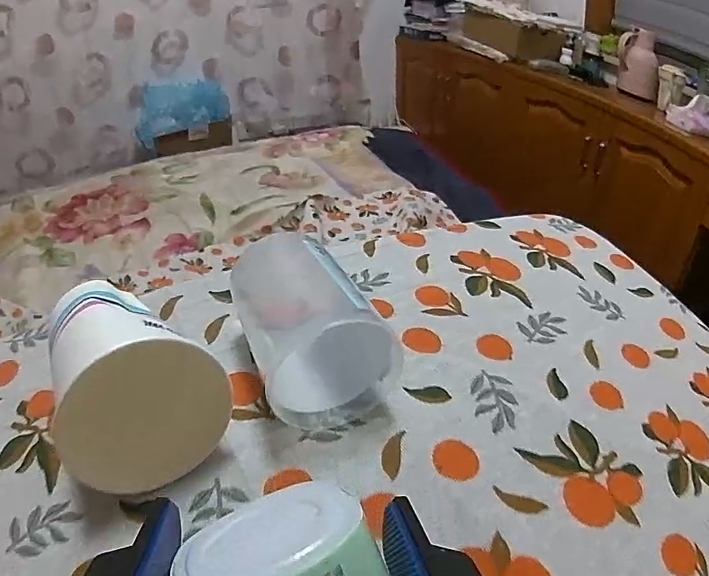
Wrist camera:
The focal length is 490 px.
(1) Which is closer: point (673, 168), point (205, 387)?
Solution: point (205, 387)
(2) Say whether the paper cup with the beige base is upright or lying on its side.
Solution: lying on its side
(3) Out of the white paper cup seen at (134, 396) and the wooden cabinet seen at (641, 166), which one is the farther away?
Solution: wooden cabinet
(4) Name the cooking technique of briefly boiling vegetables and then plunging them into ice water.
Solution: blanching
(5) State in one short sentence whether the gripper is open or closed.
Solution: The gripper is open, with its fingers apart around a white and green object.
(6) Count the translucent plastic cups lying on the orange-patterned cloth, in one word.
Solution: One
